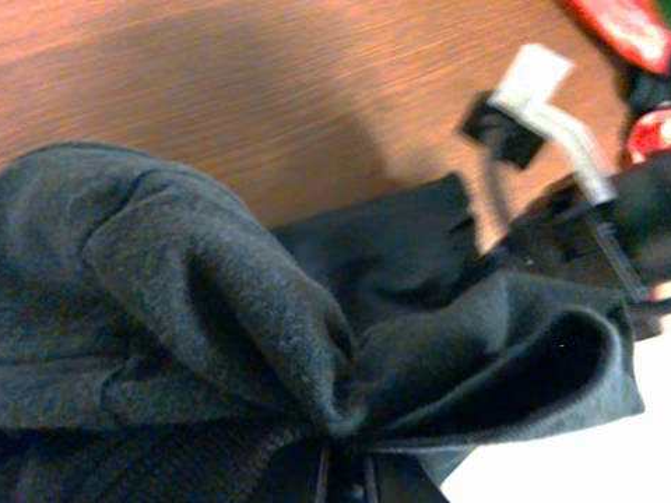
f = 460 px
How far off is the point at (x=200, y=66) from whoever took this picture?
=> approximately 27 cm
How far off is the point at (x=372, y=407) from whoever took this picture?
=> approximately 8 cm
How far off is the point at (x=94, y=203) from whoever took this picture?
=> approximately 13 cm
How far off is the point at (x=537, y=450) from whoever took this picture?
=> approximately 29 cm
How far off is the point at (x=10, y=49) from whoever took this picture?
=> approximately 24 cm
